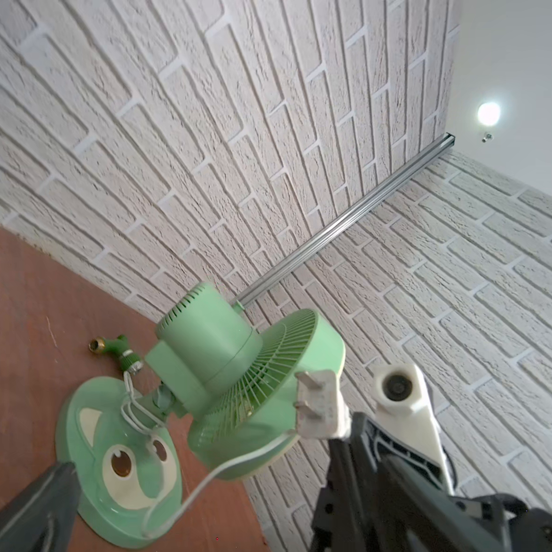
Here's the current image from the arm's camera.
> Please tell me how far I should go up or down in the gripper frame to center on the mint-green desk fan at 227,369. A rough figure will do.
0.15 meters down.
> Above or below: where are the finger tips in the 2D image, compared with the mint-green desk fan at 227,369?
Below.
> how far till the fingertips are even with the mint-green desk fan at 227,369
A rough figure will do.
About 0.22 meters.
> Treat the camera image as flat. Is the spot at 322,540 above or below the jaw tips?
Below.
